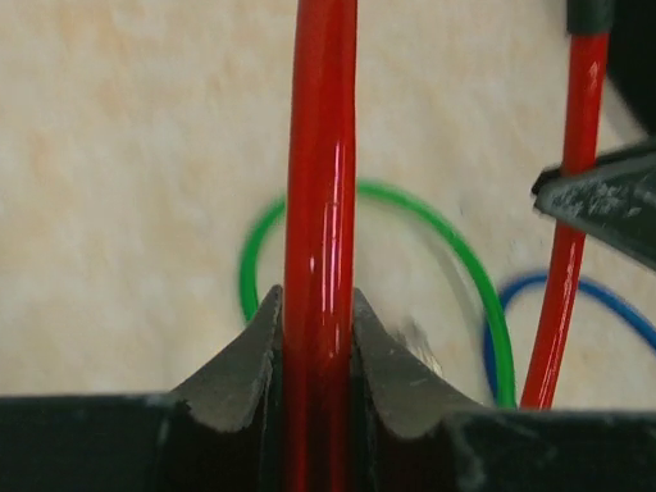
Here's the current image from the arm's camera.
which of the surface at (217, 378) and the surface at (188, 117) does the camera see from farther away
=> the surface at (188, 117)
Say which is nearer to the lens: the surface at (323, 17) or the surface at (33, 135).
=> the surface at (323, 17)
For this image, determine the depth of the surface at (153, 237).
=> 38 centimeters
